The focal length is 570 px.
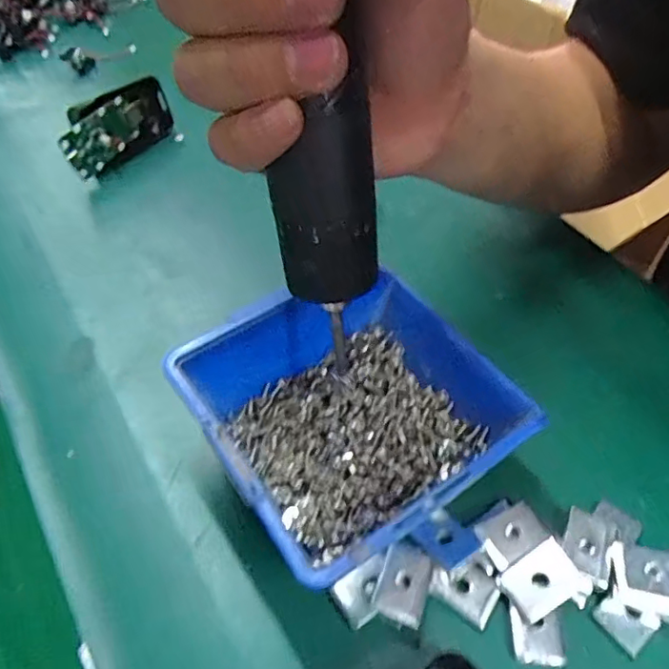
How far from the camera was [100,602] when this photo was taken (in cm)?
23.0

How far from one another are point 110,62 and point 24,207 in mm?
166

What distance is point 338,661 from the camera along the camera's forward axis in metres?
0.223

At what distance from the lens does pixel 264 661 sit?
22.5cm

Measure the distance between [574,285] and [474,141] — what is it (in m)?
0.151

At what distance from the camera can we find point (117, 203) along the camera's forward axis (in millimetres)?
381

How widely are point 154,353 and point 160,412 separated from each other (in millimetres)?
40

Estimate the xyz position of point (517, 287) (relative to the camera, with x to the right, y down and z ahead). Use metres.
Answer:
(0.109, -0.028, 0.341)

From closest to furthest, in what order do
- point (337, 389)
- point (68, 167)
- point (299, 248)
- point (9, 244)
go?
point (299, 248)
point (337, 389)
point (9, 244)
point (68, 167)

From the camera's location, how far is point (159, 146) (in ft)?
1.380

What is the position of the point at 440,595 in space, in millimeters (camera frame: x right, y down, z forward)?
(43, 106, 231)

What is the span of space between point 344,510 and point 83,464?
0.412ft

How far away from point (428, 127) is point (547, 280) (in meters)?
0.178

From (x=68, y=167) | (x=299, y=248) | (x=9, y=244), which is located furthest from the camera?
(x=68, y=167)

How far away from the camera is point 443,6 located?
0.549 feet

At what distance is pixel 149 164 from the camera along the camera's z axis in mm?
411

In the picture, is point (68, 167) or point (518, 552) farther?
point (68, 167)

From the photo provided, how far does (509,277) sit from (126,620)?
0.266m

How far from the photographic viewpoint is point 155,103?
1.348 ft

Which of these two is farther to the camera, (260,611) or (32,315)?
(32,315)

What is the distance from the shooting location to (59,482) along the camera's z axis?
258 mm

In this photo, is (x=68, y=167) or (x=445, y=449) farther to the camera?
(x=68, y=167)

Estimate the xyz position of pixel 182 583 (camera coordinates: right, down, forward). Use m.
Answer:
(-0.064, 0.104, 0.239)
